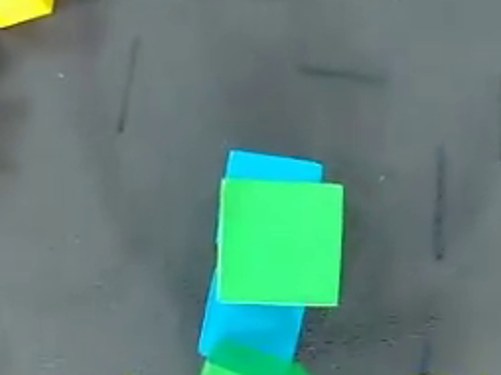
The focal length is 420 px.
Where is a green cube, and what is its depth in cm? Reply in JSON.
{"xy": [279, 225], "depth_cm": 9.9}
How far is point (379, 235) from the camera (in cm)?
15.9
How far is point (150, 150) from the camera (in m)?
0.153
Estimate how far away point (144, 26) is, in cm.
15.3
